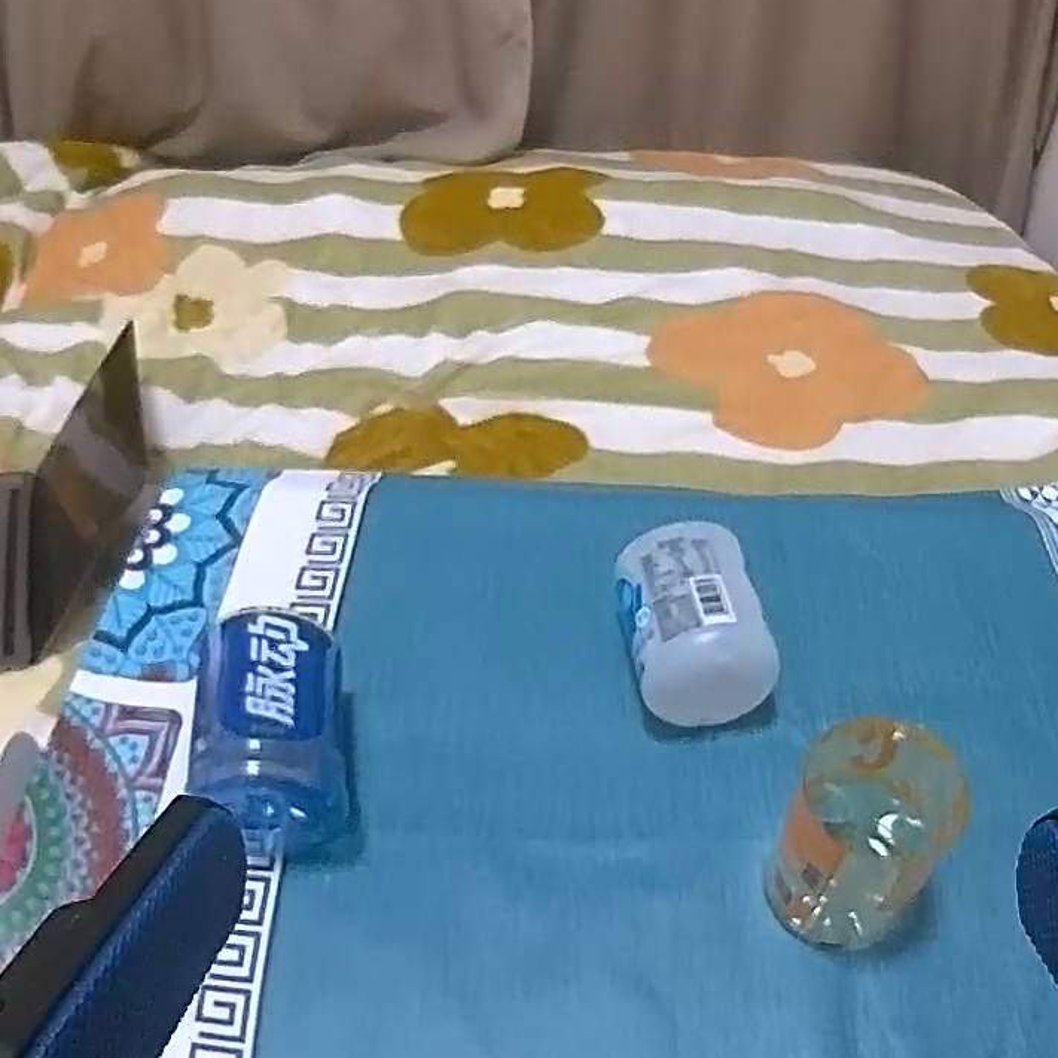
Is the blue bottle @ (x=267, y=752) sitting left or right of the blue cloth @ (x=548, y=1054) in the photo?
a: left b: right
a
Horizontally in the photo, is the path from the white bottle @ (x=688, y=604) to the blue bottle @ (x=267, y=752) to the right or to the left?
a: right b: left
b
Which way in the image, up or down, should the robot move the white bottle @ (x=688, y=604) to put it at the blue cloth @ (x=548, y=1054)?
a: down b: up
a
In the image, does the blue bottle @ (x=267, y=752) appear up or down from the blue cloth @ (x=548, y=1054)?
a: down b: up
b
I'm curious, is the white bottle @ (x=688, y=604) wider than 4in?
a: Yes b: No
b
